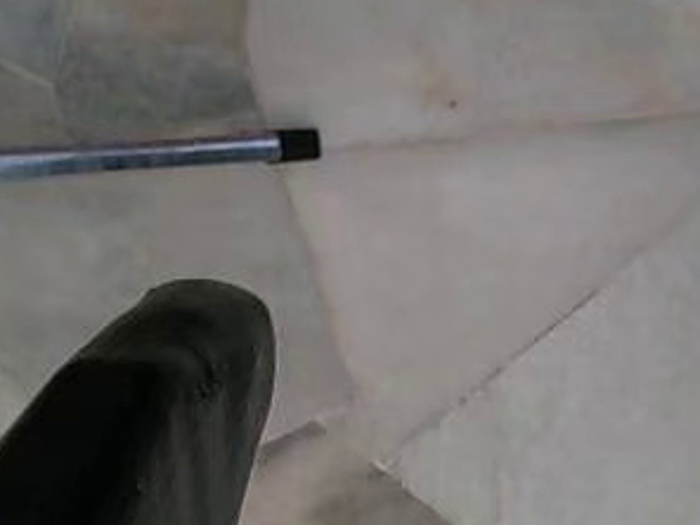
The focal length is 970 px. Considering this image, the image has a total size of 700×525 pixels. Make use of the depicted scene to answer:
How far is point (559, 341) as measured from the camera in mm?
656

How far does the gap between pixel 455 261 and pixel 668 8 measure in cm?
22.6

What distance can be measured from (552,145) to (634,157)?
57mm

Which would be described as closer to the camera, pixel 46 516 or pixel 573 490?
pixel 46 516

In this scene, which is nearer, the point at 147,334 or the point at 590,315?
the point at 147,334

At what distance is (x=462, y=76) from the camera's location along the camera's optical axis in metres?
0.662

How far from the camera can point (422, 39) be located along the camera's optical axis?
26.41 inches

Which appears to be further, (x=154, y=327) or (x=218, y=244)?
(x=218, y=244)

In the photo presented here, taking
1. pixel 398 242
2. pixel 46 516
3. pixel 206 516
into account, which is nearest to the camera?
pixel 46 516

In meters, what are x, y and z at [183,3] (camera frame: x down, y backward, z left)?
(-0.193, -0.742, 0.121)

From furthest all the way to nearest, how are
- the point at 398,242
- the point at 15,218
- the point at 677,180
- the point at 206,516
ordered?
the point at 15,218, the point at 398,242, the point at 677,180, the point at 206,516

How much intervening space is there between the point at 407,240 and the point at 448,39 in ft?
0.475

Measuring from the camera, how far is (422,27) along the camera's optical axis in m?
0.670

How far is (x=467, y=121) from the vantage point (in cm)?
66.5

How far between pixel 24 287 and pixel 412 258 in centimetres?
34.3

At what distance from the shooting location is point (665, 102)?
0.609 meters

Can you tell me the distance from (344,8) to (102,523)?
656 mm

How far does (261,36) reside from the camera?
2.360ft

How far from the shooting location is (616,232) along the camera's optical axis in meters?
0.631

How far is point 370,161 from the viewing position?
0.697 metres

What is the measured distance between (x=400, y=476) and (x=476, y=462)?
0.200 ft

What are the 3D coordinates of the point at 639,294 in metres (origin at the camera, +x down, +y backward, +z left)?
(0.022, -0.630, -0.197)

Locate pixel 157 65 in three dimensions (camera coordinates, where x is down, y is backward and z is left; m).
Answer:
(-0.150, -0.758, 0.143)
